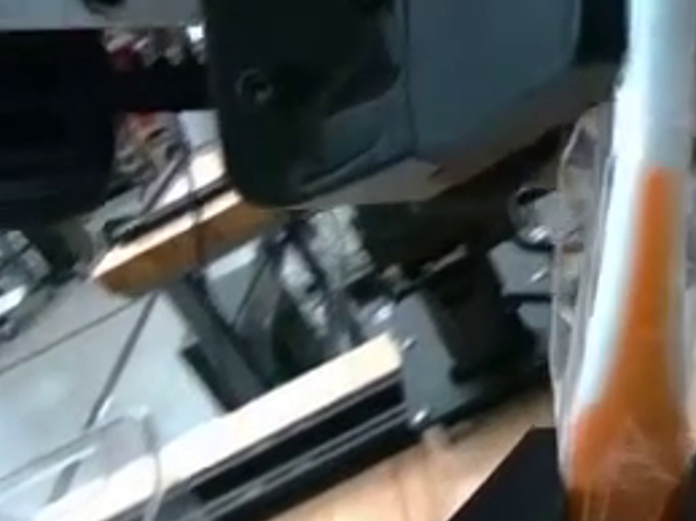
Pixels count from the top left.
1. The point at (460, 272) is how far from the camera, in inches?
I'd estimate 21.2 inches.
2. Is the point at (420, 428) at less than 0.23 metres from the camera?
nope
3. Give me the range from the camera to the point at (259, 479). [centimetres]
The camera is 59.6 centimetres from the point at (259, 479).
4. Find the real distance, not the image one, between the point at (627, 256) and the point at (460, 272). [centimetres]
Close to 46.3 centimetres.
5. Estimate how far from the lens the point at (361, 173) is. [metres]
The camera is 0.120 metres from the point at (361, 173).
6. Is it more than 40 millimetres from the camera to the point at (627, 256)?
yep
